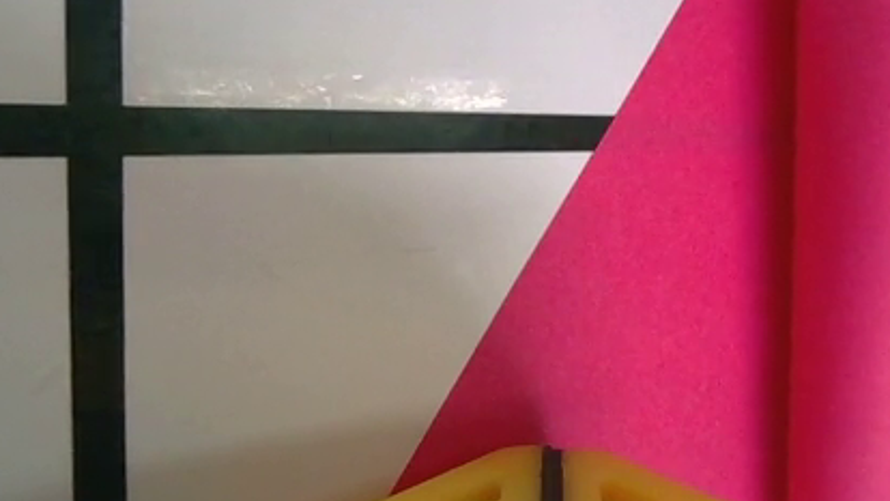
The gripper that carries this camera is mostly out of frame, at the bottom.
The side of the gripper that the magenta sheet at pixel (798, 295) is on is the right.
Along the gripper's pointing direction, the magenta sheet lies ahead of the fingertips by 2.5 cm.
